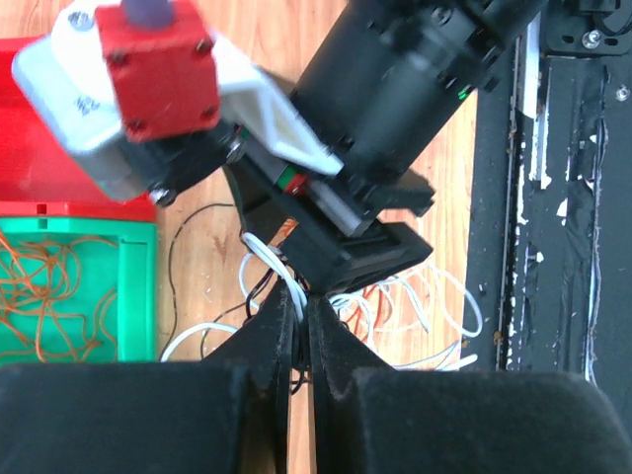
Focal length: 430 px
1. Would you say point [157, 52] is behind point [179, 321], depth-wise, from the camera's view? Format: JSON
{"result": false}
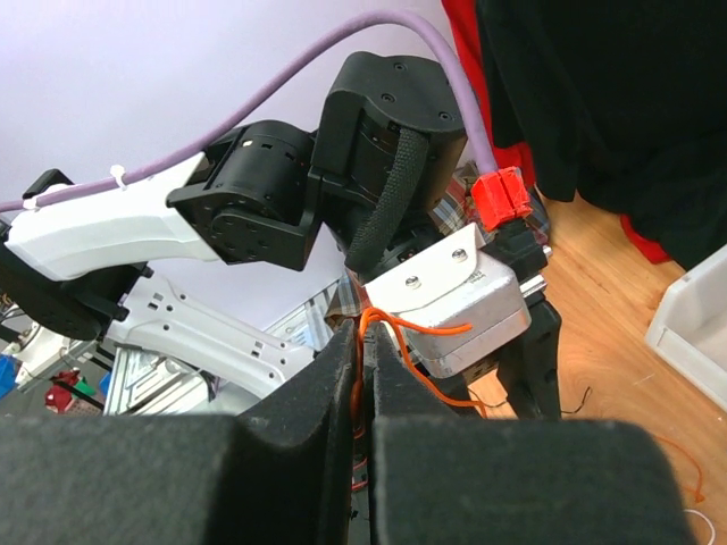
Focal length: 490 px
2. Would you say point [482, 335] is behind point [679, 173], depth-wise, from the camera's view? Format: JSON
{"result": false}
